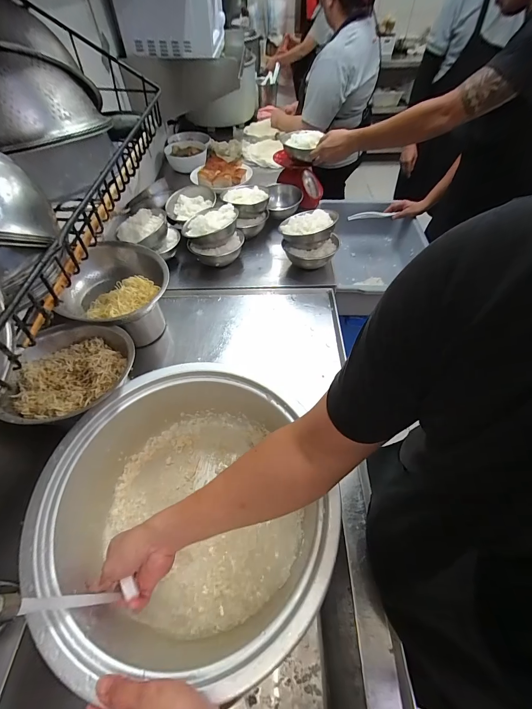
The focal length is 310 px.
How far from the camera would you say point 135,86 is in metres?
0.552

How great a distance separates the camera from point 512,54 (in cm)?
70.1

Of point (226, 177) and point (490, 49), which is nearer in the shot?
point (226, 177)

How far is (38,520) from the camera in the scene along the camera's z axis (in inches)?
16.80

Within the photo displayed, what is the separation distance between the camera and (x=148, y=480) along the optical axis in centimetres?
59.3

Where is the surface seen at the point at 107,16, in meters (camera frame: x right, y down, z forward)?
(-0.486, -1.034, 0.942)

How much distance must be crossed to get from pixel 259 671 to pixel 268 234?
1.033 meters

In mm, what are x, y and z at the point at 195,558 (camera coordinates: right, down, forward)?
(-120, 345, 519)

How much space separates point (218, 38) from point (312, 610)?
182.5 cm

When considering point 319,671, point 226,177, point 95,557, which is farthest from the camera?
point 226,177

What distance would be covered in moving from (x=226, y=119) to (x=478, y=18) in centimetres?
117.8

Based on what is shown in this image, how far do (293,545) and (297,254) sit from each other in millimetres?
721

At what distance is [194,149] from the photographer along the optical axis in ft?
4.585

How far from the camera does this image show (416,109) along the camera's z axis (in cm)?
79.3

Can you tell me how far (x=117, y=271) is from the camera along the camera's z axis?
0.788 metres

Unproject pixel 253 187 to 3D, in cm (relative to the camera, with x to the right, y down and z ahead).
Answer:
(-4.2, -55.8, 103.0)

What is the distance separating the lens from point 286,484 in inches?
14.85

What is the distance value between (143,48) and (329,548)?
1515 mm

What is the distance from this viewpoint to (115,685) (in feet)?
1.066

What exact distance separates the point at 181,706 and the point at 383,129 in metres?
1.183

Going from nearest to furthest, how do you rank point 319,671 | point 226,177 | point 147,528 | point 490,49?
point 147,528 < point 319,671 < point 226,177 < point 490,49

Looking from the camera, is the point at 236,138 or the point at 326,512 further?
the point at 236,138
